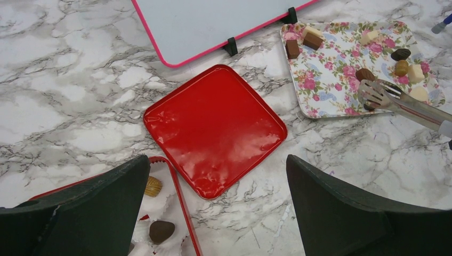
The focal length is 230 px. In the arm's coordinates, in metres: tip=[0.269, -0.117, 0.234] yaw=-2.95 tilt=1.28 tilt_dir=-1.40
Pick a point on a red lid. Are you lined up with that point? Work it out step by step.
Red lid: pixel (217, 130)
Spot straight below the gripper: (210, 200)
Gap right in the image ≈ 0.008 m
Gap up in the image ≈ 0.114 m
Image right, in the arm's axes = (cos(yaw), sin(yaw)) = (cos(-2.95), sin(-2.95)) = (-0.982, -0.190)
Image up, in the arm's axes = (-sin(yaw), cos(yaw)) = (0.190, -0.982)
Move = gap right × image right + gap up × image up = 0.008 × (-0.982, -0.190) + 0.114 × (0.190, -0.982) = (0.014, -0.113) m
Goal = tip + move = (0.269, -0.117) + (0.014, -0.113) = (0.283, -0.230) m
Distance to move = √(0.014² + (-0.113)²) = 0.114 m
Lined up (within 0.02 m)? 0.114 ≥ 0.02, so no
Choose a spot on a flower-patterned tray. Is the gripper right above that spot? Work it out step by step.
Flower-patterned tray: pixel (324, 68)
Spot straight below the gripper: (210, 200)
Gap right in the image ≈ 0.217 m
Gap up in the image ≈ 0.252 m
Image right, in the arm's axes = (cos(yaw), sin(yaw)) = (cos(-2.95), sin(-2.95)) = (-0.982, -0.190)
Image up, in the arm's axes = (-sin(yaw), cos(yaw)) = (0.190, -0.982)
Move = gap right × image right + gap up × image up = 0.217 × (-0.982, -0.190) + 0.252 × (0.190, -0.982) = (-0.165, -0.289) m
Goal = tip + move = (0.269, -0.117) + (-0.165, -0.289) = (0.104, -0.406) m
Distance to move = √((-0.165)² + (-0.289)²) = 0.333 m
Lined up (within 0.02 m)? 0.333 ≥ 0.02, so no
